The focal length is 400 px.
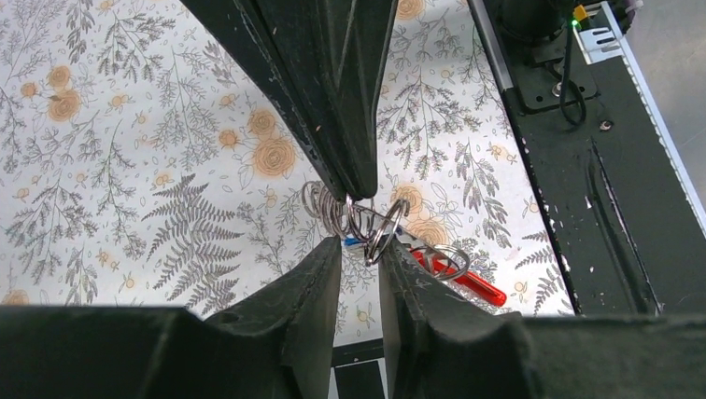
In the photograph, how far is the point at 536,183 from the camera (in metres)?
0.368

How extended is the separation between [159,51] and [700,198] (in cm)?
57.0

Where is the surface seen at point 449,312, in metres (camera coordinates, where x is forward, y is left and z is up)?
(0.079, -0.019, -0.022)

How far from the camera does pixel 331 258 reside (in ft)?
0.402

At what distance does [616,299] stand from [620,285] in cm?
1.3

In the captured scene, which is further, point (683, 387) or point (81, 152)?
point (81, 152)

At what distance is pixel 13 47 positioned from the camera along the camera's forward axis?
49.7 centimetres

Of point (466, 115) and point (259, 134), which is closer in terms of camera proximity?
point (466, 115)

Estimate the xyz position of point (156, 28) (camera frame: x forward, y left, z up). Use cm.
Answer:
(47.4, 23.2, 20.2)

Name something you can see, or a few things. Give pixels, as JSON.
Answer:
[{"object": "red key", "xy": [473, 285]}]

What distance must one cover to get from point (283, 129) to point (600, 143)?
30.8 centimetres

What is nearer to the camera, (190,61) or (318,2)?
(318,2)

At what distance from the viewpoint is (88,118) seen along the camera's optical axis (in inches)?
17.91

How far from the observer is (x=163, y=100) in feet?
1.468

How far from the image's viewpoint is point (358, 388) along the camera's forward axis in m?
0.326

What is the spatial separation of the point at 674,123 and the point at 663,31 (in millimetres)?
100

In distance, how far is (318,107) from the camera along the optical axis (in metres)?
0.112

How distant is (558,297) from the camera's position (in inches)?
13.42
